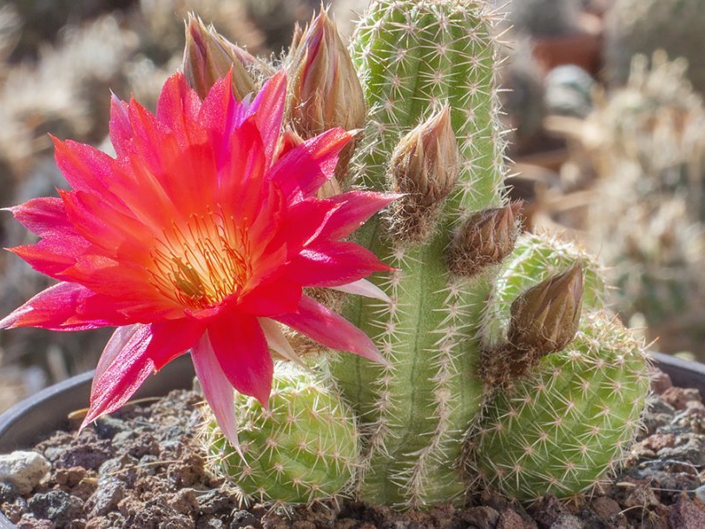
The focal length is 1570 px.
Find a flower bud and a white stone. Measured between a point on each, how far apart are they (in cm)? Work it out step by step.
Flower bud: at (422, 175), depth ≈ 24.5 cm
White stone: at (19, 469), depth ≈ 27.3 cm
Gap in the image plane ≈ 8.5 cm
Depth gap = 27.3 − 24.5 = 2.8 cm
Total distance = √(gap in the image plane² + depth gap²) = √(8.5² + 2.8²) = 8.9 cm
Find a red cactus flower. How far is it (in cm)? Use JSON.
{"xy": [199, 243], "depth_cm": 23.4}
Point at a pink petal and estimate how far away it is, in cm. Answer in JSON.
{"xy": [64, 310], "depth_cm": 23.4}
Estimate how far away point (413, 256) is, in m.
0.26
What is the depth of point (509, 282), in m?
0.29
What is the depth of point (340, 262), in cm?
22.6
